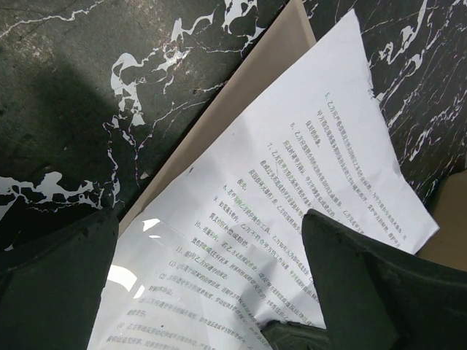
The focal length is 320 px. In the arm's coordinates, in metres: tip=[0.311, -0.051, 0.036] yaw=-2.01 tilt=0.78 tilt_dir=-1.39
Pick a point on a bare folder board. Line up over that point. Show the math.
Bare folder board: at (287, 39)
Spot straight below the gripper: (181, 197)
Error right in the picture: about 0.081 m
Error up in the picture: about 0.073 m
Picture right, in the arm's axes = (cos(yaw), sin(yaw)) = (cos(-2.01), sin(-2.01)) = (-0.425, -0.905)
Picture up, in the arm's axes = (-sin(yaw), cos(yaw)) = (0.905, -0.425)
Move = error right * picture right + error up * picture up = 0.081 * (-0.425, -0.905) + 0.073 * (0.905, -0.425) = (0.032, -0.104) m
Goal = tip + move = (0.311, -0.051) + (0.032, -0.104) = (0.343, -0.155) m
Length of the move = sqrt(0.032^2 + (-0.104)^2) = 0.109 m
Lined up before moving (within 0.02 m)? 0.109 >= 0.02, so no
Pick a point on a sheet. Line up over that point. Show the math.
Sheet: at (210, 273)
Spot straight below the gripper: (181, 197)
Error right in the picture: about 0.020 m
Error up in the picture: about -0.067 m
Picture right, in the arm's axes = (cos(yaw), sin(yaw)) = (cos(-2.01), sin(-2.01)) = (-0.425, -0.905)
Picture up, in the arm's axes = (-sin(yaw), cos(yaw)) = (0.905, -0.425)
Move = error right * picture right + error up * picture up = 0.020 * (-0.425, -0.905) + (-0.067) * (0.905, -0.425) = (-0.069, 0.010) m
Goal = tip + move = (0.311, -0.051) + (-0.069, 0.010) = (0.242, -0.041) m
Length of the move = sqrt((-0.069)^2 + 0.010^2) = 0.070 m
Lined up before moving (within 0.02 m)? 0.070 >= 0.02, so no
